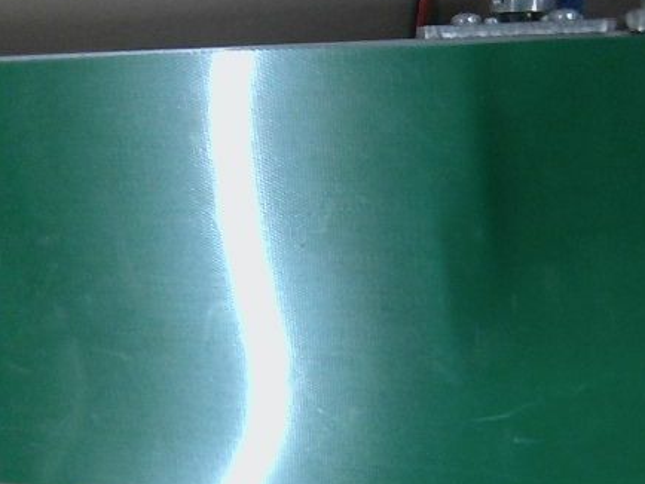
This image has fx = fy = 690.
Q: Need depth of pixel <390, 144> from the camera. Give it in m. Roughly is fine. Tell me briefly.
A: Maybe 0.19m.
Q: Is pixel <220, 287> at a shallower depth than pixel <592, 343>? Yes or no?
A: no
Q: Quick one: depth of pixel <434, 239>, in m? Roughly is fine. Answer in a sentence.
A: The camera is 0.19m from pixel <434, 239>.
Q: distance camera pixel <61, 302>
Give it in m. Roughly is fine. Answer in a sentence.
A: That's 0.23m.
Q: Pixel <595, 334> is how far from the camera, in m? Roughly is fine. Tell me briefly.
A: Depth: 0.18m.
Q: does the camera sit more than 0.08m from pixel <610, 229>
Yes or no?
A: yes
